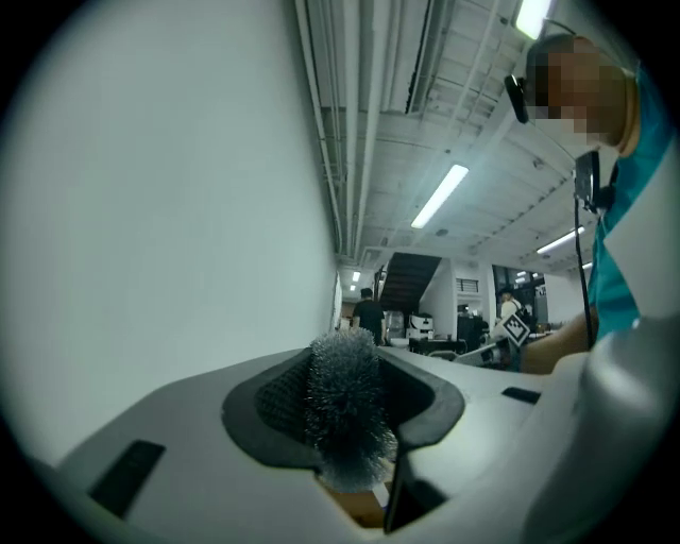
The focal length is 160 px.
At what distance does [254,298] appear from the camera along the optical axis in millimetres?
661

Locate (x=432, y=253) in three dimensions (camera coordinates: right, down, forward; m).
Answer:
(1.959, -0.387, 3.119)

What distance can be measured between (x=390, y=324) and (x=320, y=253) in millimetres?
2684

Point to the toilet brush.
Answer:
(345, 409)

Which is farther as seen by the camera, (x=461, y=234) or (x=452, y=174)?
(x=461, y=234)

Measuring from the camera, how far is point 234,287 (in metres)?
0.524

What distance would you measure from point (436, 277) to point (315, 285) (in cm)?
317.5

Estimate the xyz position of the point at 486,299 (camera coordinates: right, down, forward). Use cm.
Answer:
(319.0, 60.1, 279.0)

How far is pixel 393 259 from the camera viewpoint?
3434mm

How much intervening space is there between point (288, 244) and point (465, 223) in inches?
113.65

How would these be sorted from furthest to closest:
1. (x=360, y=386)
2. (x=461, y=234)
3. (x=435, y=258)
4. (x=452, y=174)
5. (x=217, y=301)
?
(x=435, y=258), (x=461, y=234), (x=452, y=174), (x=217, y=301), (x=360, y=386)

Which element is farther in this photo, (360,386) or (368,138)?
(368,138)

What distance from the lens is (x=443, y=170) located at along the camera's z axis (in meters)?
1.500

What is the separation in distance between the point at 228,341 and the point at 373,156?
6.584 feet

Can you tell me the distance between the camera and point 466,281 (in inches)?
130.65

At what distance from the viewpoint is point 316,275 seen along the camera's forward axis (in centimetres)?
185.3

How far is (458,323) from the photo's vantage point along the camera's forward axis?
9.419 ft

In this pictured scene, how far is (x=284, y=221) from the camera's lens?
90.9 cm
